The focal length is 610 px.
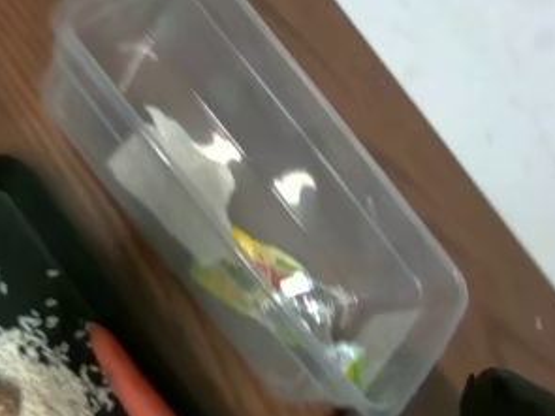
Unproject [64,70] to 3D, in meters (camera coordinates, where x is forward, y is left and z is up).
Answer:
(0.360, 0.131, 0.085)

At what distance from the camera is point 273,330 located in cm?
38.9

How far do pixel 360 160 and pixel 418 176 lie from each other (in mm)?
193

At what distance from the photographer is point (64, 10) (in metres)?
0.341

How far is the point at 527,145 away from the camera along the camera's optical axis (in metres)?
0.602

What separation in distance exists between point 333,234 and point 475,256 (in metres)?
0.197

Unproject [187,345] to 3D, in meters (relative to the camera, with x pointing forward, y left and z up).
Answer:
(0.429, 0.065, -0.096)

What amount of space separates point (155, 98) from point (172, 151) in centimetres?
4.6

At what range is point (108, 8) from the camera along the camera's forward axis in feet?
1.277

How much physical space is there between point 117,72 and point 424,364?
0.994 feet

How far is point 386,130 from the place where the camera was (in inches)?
24.08

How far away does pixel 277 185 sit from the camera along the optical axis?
1.639ft

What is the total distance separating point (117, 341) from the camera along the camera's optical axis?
0.388 meters

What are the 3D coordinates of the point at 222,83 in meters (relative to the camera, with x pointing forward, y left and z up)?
(0.468, 0.043, 0.096)

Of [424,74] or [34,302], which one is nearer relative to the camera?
[34,302]

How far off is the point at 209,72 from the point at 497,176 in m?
0.323

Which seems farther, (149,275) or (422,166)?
(422,166)

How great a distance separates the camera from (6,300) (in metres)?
0.366

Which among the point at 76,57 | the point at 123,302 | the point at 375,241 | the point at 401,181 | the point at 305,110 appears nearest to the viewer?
the point at 76,57

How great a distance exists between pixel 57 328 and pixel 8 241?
6.5cm

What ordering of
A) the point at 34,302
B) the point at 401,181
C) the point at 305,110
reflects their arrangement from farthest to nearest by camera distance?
the point at 401,181 → the point at 305,110 → the point at 34,302

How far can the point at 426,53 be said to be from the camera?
0.607m

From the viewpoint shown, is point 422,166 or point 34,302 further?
point 422,166
